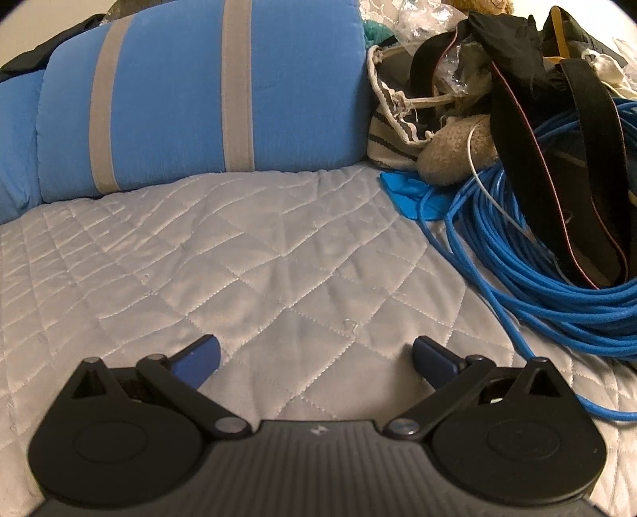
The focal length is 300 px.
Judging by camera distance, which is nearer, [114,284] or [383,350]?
[383,350]

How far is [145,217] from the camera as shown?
29.0 cm

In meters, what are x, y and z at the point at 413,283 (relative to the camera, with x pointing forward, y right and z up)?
(0.199, 0.066, -0.010)

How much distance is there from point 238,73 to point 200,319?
13.42 inches

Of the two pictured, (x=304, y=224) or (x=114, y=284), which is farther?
(x=304, y=224)

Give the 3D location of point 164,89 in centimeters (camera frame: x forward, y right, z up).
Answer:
(31.9, -21.4, 25.2)

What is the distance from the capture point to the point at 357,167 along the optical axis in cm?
39.2

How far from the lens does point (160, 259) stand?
0.731 ft

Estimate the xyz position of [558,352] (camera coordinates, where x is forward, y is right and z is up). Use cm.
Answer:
(13.8, 15.5, -5.3)

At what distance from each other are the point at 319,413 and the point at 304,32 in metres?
0.449

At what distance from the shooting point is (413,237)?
25.5 cm

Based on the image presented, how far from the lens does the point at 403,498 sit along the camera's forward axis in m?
0.037

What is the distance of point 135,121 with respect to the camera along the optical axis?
32.7 centimetres

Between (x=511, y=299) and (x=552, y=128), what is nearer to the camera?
(x=511, y=299)

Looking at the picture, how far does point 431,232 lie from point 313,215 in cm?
11.4

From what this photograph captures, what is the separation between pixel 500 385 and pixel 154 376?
0.357 ft

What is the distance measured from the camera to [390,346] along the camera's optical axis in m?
0.151

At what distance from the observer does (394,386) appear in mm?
130

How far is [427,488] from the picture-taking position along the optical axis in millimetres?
38

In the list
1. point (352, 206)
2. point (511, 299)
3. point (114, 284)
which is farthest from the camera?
point (352, 206)

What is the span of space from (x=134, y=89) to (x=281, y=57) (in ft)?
0.716

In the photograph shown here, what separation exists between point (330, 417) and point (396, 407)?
30 mm

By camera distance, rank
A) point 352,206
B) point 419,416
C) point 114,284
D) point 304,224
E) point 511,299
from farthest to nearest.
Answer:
point 352,206 > point 304,224 > point 114,284 > point 511,299 > point 419,416
